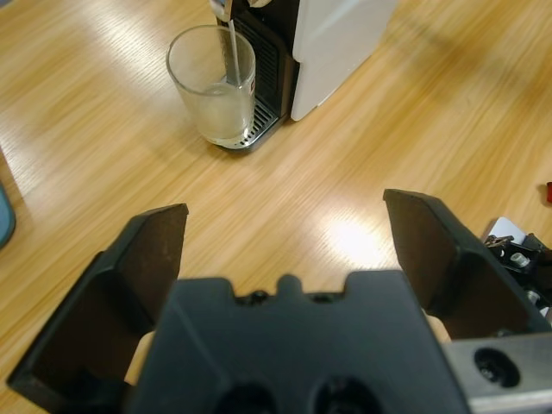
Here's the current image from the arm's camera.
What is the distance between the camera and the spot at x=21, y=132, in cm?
29.0 centimeters.
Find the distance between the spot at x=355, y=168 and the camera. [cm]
32.7 centimeters.
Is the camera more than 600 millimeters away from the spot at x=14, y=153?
Nope.
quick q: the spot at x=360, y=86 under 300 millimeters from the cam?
Nope.
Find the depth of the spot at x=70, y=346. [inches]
2.4 inches.
